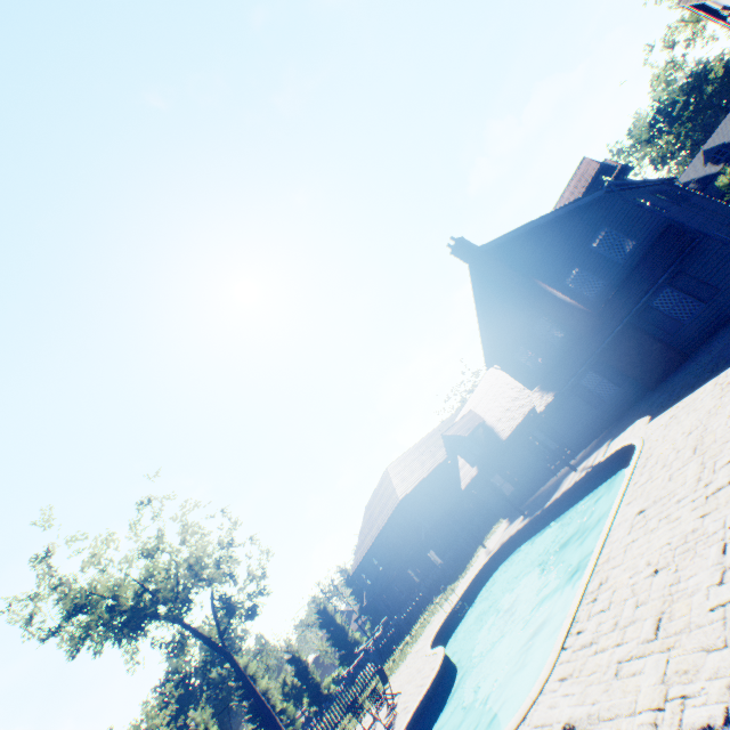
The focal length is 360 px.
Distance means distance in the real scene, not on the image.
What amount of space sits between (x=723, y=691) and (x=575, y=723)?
2322 millimetres

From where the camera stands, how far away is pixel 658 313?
1605 cm

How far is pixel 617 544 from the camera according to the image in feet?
26.6

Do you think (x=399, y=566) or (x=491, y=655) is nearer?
(x=491, y=655)

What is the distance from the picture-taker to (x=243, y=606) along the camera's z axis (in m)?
30.5

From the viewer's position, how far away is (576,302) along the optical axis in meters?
18.2

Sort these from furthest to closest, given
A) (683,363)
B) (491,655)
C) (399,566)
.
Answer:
1. (399,566)
2. (491,655)
3. (683,363)

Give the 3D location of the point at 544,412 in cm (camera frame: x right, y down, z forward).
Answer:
(975, 257, 1981)

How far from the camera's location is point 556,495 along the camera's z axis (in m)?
17.6

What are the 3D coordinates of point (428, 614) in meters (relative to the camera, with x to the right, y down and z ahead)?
(4.11, 16.18, 23.70)

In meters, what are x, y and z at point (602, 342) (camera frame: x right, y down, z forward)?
(11.02, -1.03, 16.91)

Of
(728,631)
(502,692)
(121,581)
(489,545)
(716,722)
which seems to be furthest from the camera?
(121,581)

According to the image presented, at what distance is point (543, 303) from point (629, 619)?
15587 mm

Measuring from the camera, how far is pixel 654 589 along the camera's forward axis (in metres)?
5.82

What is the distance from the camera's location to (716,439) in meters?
7.82

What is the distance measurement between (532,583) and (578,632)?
49.8 ft

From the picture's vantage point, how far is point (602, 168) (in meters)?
22.5

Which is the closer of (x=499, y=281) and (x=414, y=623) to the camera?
(x=499, y=281)

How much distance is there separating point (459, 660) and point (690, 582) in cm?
1571

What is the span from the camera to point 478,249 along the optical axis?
20266mm

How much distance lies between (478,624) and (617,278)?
18038 millimetres

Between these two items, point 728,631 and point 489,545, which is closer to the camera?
point 728,631

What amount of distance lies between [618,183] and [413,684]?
22742mm
